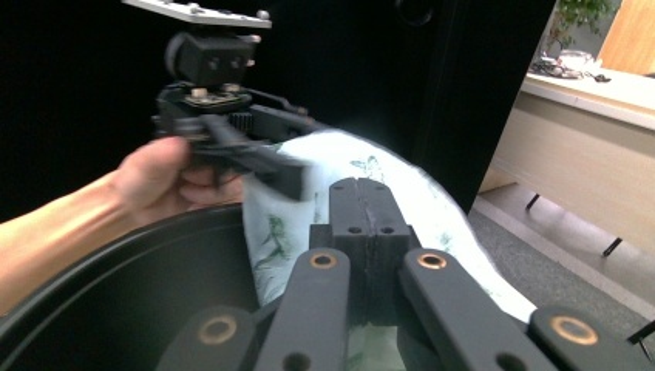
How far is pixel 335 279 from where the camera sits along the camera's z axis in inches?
2.57

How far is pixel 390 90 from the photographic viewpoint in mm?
1646

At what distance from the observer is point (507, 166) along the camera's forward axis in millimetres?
1737

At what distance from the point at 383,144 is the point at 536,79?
76.0 cm

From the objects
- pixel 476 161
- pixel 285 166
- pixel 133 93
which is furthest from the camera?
pixel 476 161

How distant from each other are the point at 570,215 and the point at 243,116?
2.168 meters

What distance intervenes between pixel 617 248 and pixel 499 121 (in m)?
0.965

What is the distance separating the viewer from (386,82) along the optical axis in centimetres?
161.6

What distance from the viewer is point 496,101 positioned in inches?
52.62

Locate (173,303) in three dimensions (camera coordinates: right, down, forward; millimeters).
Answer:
(-111, 86, 241)

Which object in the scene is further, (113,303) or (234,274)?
(234,274)

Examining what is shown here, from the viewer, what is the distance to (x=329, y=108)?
154.4cm

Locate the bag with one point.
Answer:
(340,166)

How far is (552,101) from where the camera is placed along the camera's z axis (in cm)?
145.8

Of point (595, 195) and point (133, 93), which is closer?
point (133, 93)

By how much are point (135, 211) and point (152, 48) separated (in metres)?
0.949

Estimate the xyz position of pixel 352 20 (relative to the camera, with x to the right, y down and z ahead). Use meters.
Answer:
(0.108, -0.673, 1.378)

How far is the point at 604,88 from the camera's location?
1388 millimetres
